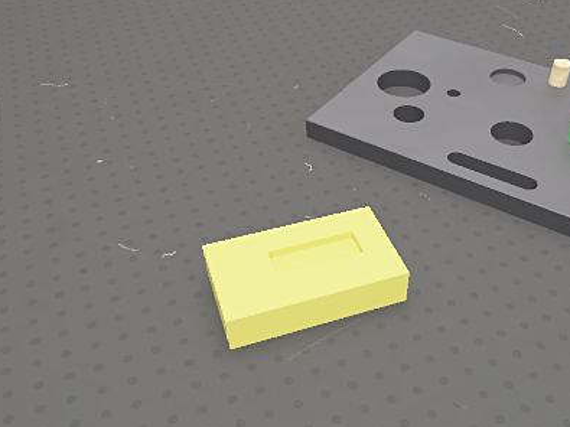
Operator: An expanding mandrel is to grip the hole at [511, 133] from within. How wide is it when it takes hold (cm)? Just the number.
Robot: 2.3
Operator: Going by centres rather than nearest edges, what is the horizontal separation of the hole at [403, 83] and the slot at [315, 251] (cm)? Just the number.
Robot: 16.1
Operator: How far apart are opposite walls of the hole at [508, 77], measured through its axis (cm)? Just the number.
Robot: 2.2
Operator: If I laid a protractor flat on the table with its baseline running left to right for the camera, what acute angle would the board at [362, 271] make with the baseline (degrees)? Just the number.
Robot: 17
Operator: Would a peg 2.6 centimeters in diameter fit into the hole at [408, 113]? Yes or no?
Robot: No
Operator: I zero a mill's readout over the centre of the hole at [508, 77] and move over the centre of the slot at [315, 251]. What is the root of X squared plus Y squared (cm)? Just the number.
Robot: 19.8
